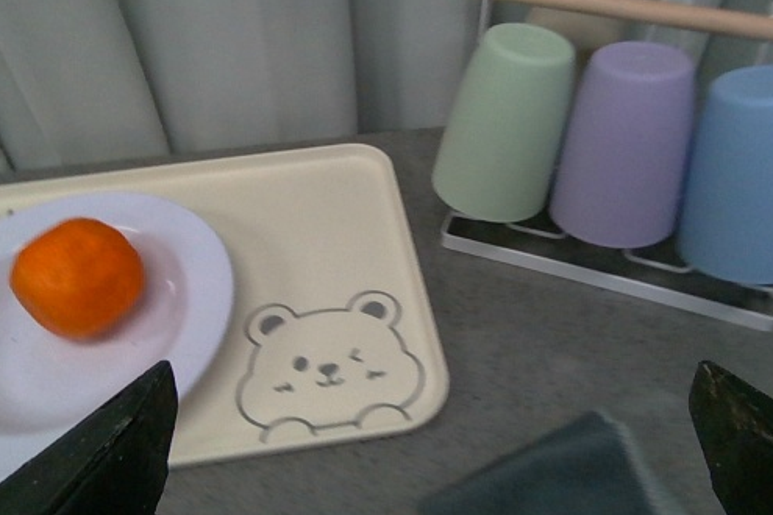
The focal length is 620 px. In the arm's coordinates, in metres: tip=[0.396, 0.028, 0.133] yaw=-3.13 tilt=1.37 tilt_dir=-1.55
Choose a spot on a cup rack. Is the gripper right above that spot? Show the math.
Cup rack: pixel (651, 273)
Where the gripper would land: below the image
Gap right in the image ≈ 0.173 m
Gap up in the image ≈ 0.243 m
Image right, in the arm's axes = (cos(yaw), sin(yaw)) = (cos(-3.13), sin(-3.13)) = (-1.000, -0.012)
Image up, in the arm's axes = (-sin(yaw), cos(yaw)) = (0.012, -1.000)
Move = gap right · image right + gap up · image up = 0.173 · (-1.000, -0.012) + 0.243 · (0.012, -1.000) = (-0.170, -0.245) m
Target = tip + move = (0.396, 0.028) + (-0.170, -0.245) = (0.226, -0.217) m
Distance to move = √((-0.170)² + (-0.245)²) = 0.298 m
Lined up (within 0.02 m)? 0.298 ≥ 0.02, so no
